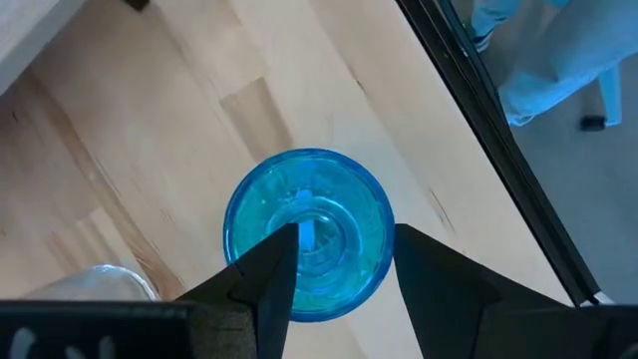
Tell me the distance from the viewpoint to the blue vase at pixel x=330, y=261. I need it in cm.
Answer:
Looks like 12.7 cm.
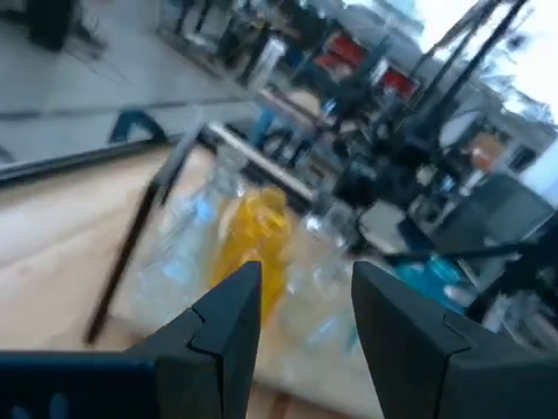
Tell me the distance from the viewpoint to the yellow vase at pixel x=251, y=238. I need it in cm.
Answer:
Looks like 38.4 cm.
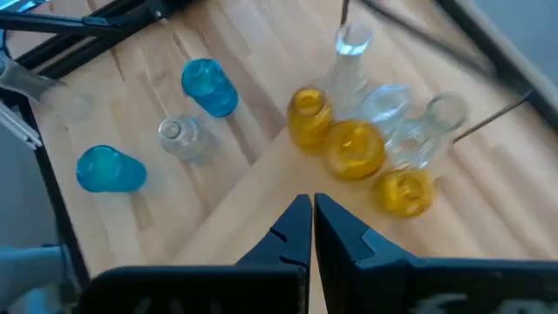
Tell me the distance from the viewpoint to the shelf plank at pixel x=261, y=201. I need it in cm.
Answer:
Looks like 40.2 cm.
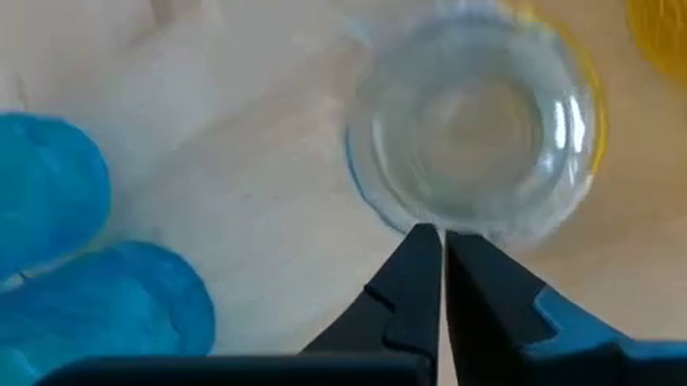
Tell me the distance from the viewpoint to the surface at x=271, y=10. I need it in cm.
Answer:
Looks like 19.5 cm.
